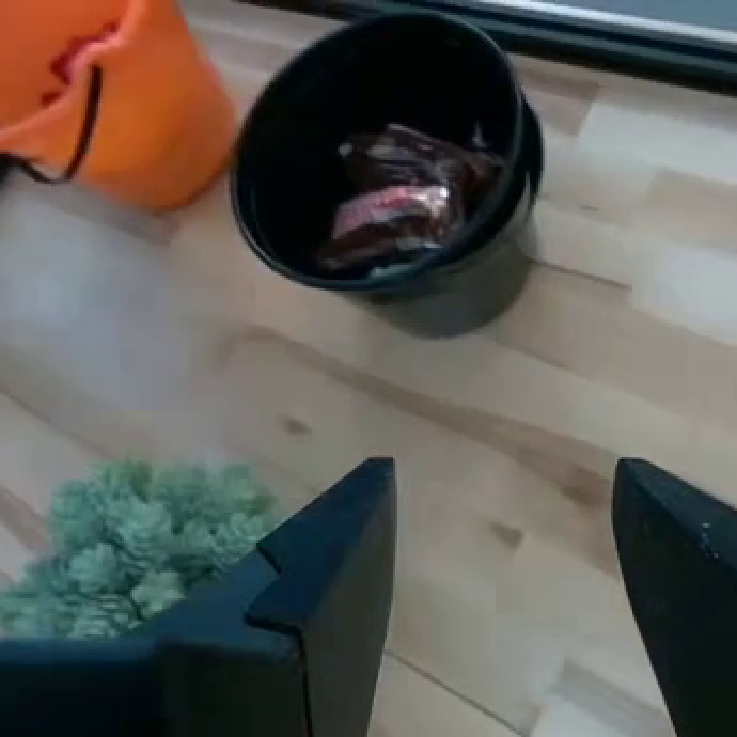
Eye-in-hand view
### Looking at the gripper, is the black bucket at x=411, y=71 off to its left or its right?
Left, I think.

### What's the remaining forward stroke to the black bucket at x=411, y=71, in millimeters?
300 millimeters.

